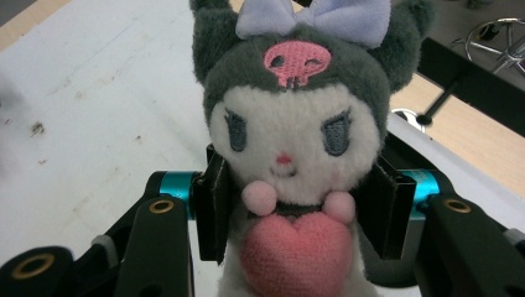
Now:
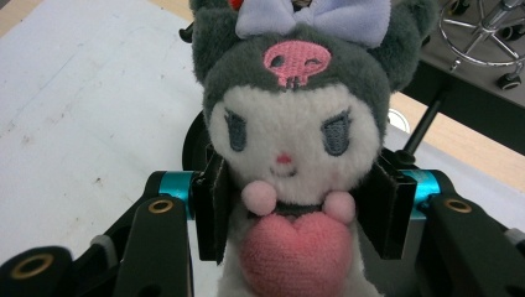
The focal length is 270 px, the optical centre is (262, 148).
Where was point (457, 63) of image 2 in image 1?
hidden
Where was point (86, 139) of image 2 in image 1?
[130, 102]
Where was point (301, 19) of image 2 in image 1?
moved
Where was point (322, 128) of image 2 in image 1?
moved
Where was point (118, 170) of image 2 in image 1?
[156, 132]
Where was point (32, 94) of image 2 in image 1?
[87, 57]
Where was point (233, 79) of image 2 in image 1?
on the gripper
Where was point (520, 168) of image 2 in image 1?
[524, 178]
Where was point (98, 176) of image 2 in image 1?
[138, 135]
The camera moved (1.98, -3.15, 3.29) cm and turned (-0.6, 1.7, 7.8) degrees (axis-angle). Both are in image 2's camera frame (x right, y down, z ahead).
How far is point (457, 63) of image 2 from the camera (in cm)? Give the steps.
In image 1: hidden, so can't triangulate
Depth ≈ 95.0 cm
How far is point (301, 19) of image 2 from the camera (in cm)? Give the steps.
In image 1: it moved, so can't triangulate
Depth ≈ 7.2 cm
